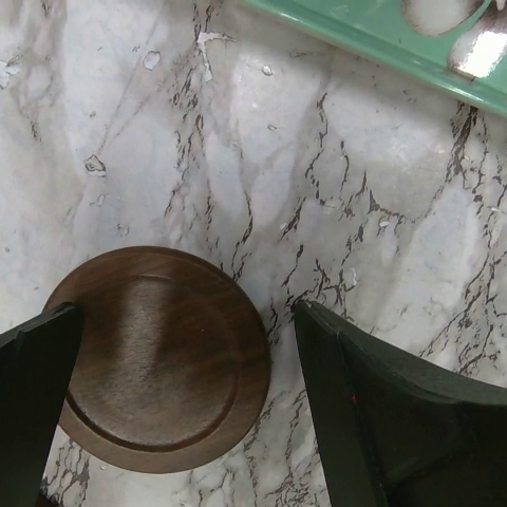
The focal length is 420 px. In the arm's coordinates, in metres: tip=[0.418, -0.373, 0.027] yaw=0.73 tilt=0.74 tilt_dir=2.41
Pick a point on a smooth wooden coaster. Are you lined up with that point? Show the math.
Smooth wooden coaster: pixel (168, 388)
Spot straight below the gripper: (186, 310)
Gap right in the picture ≈ -0.007 m
Gap up in the picture ≈ -0.031 m
Picture right, in the arm's axes = (cos(yaw), sin(yaw)) = (cos(0.73), sin(0.73)) = (0.745, 0.667)
Picture up, in the arm's axes = (-sin(yaw), cos(yaw)) = (-0.667, 0.745)
Move = gap right × picture right + gap up × picture up = -0.007 × (0.745, 0.667) + (-0.031) × (-0.667, 0.745) = (0.015, -0.028) m
Goal = tip + move = (0.418, -0.373) + (0.015, -0.028) = (0.433, -0.401) m
Distance to move = √(0.015² + (-0.028)²) = 0.032 m
Lined up (within 0.02 m)? 0.032 ≥ 0.02, so no
